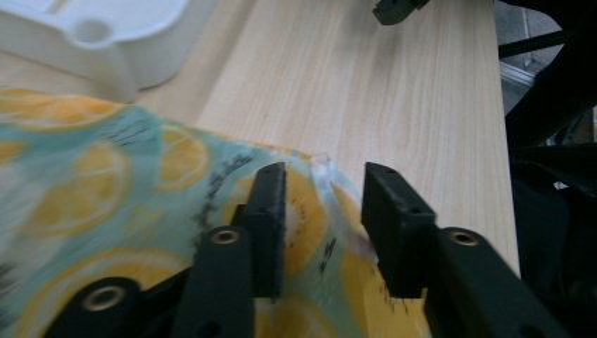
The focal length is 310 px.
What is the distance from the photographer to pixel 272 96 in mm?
164

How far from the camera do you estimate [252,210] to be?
75 mm

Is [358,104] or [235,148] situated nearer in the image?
[235,148]

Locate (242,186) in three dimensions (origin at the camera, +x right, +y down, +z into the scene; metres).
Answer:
(-0.019, 0.006, 0.106)

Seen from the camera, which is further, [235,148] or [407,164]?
[407,164]

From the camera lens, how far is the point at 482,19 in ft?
0.79

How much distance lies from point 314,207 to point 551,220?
21.8 centimetres

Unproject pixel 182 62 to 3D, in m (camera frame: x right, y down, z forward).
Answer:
(-0.061, -0.056, 0.159)

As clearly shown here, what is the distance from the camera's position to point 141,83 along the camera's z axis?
0.14 metres

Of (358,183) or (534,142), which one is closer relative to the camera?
(358,183)

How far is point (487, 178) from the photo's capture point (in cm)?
17.3

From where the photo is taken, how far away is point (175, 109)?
14.8 cm

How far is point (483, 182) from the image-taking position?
0.17m

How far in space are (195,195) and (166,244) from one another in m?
0.02

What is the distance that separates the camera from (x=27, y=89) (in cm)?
13.1

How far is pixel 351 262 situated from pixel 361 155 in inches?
2.93

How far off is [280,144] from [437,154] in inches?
3.51

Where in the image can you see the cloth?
[106,183]
